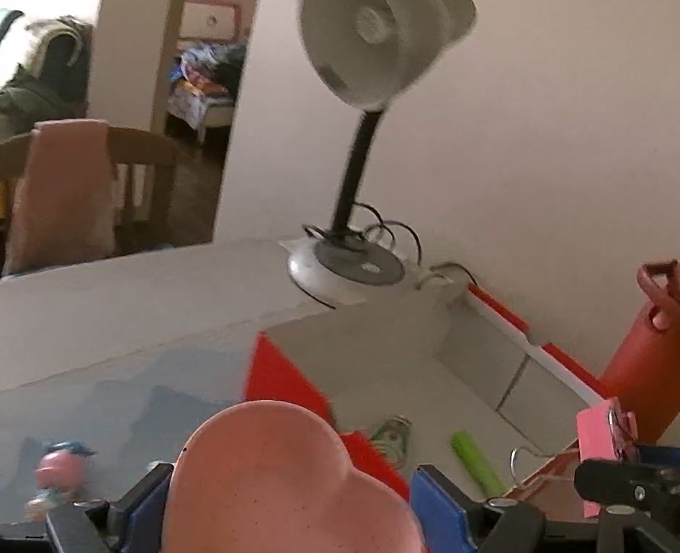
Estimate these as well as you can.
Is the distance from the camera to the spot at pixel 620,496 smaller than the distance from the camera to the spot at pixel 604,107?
Yes.
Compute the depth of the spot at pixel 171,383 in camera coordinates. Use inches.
18.4 inches.
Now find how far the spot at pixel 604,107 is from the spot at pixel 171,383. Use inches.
24.6 inches.
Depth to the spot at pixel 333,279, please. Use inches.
26.1 inches.
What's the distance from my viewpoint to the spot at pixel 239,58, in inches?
130.8 inches.
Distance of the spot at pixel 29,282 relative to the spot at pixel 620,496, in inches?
23.1 inches.
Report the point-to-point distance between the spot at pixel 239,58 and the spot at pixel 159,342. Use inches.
126.9 inches.
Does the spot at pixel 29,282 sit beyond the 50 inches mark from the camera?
No.
